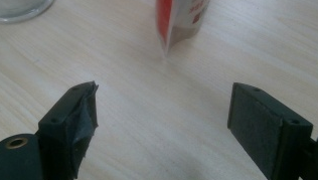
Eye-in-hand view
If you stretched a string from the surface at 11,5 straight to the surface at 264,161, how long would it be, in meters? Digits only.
0.231
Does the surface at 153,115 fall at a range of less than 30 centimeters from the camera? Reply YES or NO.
YES
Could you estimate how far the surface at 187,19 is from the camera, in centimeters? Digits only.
16.6
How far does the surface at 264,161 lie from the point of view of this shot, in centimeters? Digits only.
8.0
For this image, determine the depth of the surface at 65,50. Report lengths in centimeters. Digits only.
18.1
